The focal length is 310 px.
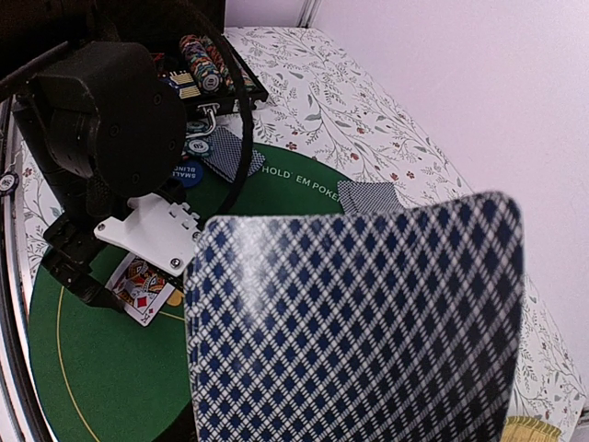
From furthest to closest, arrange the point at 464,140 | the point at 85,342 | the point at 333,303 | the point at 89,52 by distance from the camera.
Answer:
the point at 464,140
the point at 85,342
the point at 89,52
the point at 333,303

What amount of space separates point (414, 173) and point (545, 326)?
0.390 metres

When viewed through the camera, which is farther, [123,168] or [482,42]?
[482,42]

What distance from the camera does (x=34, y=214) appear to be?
0.277 meters

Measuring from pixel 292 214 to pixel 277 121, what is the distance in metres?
0.174

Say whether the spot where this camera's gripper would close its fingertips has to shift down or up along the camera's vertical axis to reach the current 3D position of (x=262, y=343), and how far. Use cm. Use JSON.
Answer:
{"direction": "up", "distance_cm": 2.9}

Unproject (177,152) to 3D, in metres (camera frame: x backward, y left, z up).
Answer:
(-0.150, 0.061, 0.034)

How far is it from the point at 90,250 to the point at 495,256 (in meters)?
0.230

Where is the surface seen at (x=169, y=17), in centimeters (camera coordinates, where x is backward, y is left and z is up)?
(-43.5, 21.9, 34.9)

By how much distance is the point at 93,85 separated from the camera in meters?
0.093

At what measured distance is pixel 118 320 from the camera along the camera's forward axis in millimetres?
257

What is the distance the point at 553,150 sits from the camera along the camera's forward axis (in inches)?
15.48

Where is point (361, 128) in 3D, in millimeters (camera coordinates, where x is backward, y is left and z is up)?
(-536, -116, 162)

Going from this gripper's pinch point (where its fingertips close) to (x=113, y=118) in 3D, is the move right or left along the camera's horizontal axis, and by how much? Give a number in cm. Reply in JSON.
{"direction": "left", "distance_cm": 7.5}

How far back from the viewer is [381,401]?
0.049 metres

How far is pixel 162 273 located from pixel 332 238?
0.189m

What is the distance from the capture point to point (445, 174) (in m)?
0.549

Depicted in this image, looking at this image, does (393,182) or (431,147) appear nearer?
(393,182)

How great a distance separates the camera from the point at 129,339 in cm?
25.2

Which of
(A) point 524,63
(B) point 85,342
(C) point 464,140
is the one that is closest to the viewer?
(B) point 85,342

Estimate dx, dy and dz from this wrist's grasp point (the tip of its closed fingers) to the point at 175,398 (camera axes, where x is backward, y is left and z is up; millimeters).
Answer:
(-145, 111, -110)

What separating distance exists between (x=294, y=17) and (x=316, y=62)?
0.801 ft

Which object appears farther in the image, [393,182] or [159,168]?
[393,182]

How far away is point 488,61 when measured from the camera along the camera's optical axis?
0.438 m

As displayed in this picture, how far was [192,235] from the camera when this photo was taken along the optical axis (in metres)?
0.202

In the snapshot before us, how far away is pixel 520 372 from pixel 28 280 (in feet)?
2.195

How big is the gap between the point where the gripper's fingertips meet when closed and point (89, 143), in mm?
120
